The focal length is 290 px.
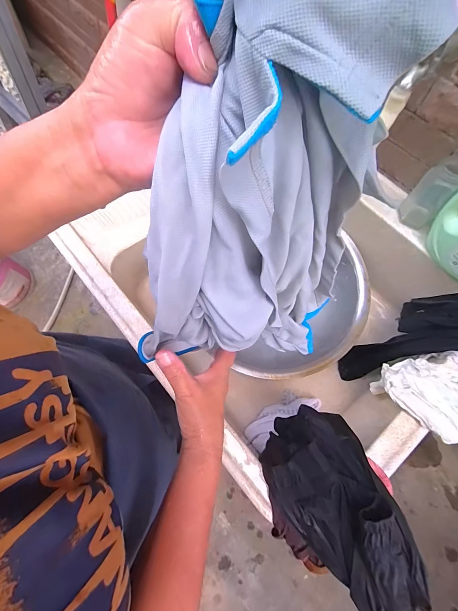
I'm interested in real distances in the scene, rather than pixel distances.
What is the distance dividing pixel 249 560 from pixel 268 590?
87 mm

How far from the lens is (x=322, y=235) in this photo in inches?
8.18

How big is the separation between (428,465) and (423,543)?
228mm

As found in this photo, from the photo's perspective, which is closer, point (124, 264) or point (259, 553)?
point (124, 264)

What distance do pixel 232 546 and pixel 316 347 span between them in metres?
0.803

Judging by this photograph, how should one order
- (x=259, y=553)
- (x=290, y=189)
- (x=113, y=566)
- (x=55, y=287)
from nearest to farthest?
(x=290, y=189), (x=113, y=566), (x=259, y=553), (x=55, y=287)

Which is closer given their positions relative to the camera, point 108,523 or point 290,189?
point 290,189

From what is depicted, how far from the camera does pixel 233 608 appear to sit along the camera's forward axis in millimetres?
1092

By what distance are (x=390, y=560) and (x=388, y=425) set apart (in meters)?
0.176

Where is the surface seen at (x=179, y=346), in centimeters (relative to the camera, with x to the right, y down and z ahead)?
(-6.4, 5.0, 36.0)

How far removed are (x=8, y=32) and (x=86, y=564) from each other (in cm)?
185.9

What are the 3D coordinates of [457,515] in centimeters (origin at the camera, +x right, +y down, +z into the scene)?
(72.8, 67.2, 101.7)

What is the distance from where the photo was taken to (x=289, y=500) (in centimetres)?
37.2

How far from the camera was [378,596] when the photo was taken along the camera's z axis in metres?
0.346

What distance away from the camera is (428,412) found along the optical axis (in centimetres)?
44.6

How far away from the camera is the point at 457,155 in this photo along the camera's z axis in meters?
0.491

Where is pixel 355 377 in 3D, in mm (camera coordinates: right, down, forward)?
(270, 153, 661)

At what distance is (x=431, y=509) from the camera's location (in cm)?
102.4

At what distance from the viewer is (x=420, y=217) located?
55.4 cm

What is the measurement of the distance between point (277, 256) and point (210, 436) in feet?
0.676

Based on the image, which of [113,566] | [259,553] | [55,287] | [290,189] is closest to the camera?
[290,189]

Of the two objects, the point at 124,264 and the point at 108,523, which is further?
the point at 124,264

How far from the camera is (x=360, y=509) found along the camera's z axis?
13.43 inches
